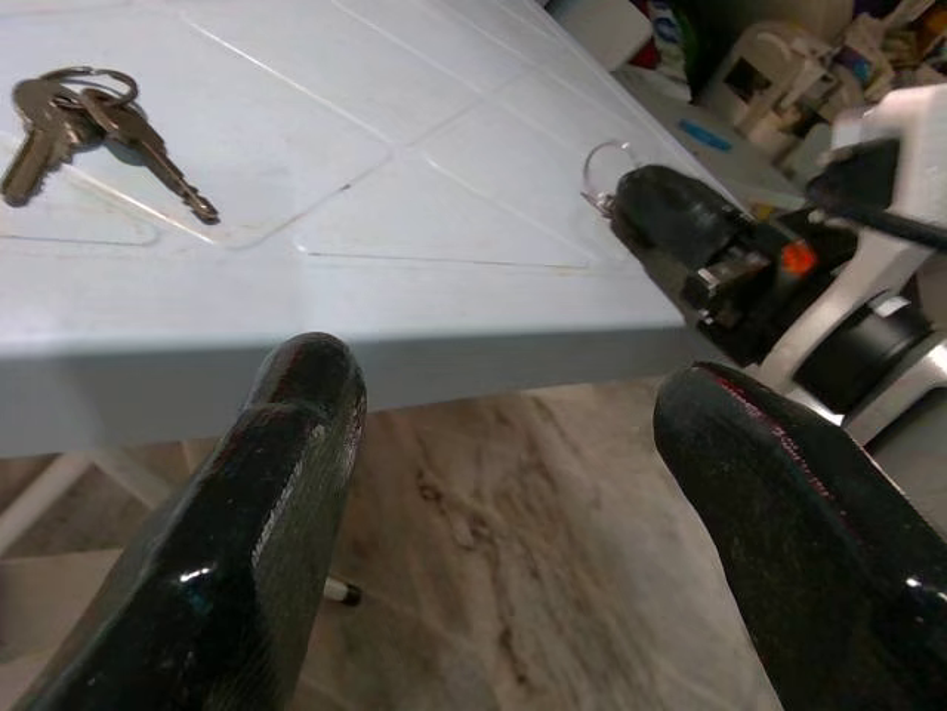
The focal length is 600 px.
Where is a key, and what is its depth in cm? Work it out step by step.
Location: (123, 125)
Opposite edges: (85, 91), (211, 203)
Span in pixels = sqrt((211 - 85)^2 + (203 - 91)^2) = 169 px
True span ≈ 4.7 cm
Distance = focal length * true span / span in pixels = 600 * 4.7 / 169 = 16.7 cm
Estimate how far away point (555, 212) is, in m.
0.280
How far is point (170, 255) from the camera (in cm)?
15.6
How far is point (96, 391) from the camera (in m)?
0.135
